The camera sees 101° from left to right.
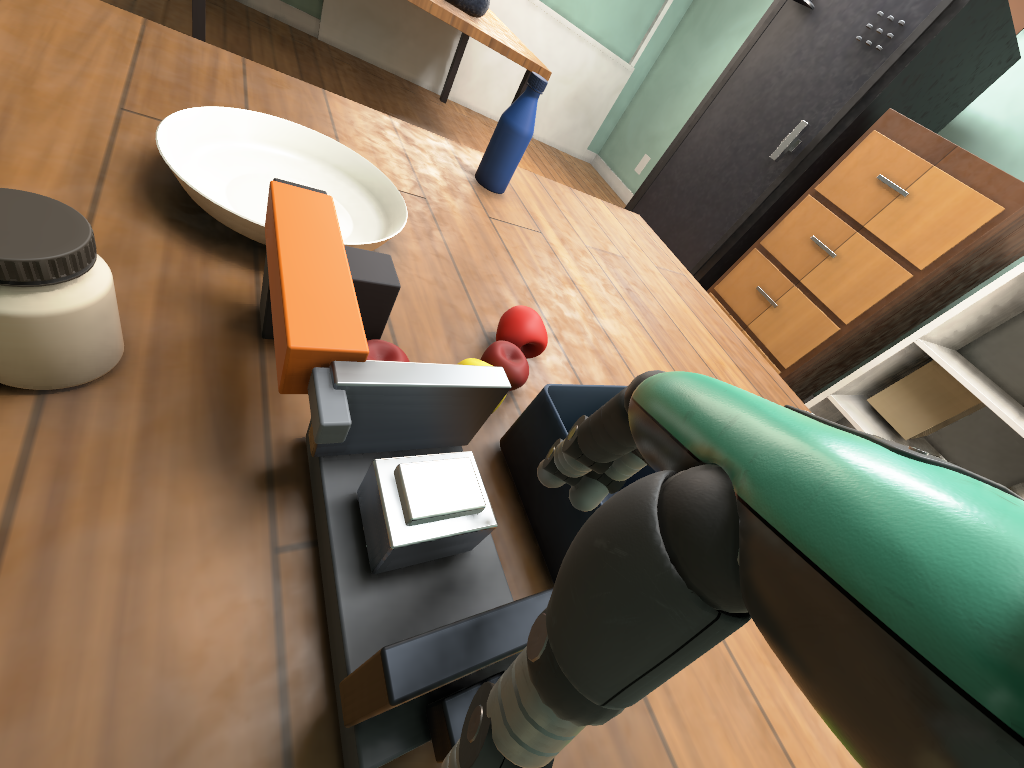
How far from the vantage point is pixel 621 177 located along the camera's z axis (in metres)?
4.548

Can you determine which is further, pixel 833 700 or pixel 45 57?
pixel 45 57

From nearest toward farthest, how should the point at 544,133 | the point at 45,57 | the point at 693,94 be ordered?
the point at 45,57 < the point at 693,94 < the point at 544,133

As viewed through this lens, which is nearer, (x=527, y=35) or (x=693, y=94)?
(x=527, y=35)

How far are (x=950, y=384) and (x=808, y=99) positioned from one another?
1.573 meters

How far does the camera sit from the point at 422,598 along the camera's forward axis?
10.17 inches

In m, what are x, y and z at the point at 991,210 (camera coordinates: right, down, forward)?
(1.885, -0.682, 1.655)

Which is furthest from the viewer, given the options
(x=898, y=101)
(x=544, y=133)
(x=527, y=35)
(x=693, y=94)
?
(x=544, y=133)

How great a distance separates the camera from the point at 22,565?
0.212 metres

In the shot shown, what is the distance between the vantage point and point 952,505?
0.060 metres

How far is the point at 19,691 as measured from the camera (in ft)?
0.614

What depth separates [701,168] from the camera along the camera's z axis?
105.03 inches

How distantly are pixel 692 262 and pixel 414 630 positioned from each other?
2.897 metres

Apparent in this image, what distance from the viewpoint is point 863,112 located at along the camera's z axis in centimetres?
202.3

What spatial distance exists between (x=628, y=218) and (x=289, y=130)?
0.908 meters

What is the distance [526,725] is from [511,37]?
3.547 m

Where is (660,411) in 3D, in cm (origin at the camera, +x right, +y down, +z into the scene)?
(4.4, 0.8, 12.4)

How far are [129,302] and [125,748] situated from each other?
29.2 cm

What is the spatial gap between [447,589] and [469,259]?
1.539 ft

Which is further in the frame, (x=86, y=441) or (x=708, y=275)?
(x=708, y=275)

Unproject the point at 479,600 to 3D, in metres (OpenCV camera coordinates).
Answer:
(-0.021, 0.141, 0.274)

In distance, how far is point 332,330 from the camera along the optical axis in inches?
9.49

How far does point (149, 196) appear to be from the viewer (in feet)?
1.322
